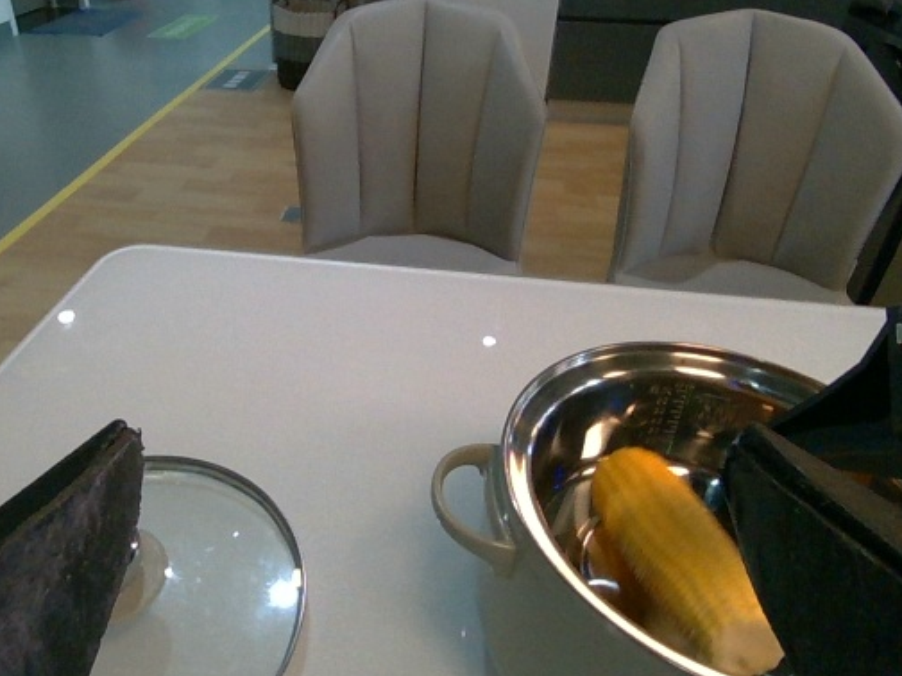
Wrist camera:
* **distance from fingertips to the pot at (566, 651):** 285 millimetres
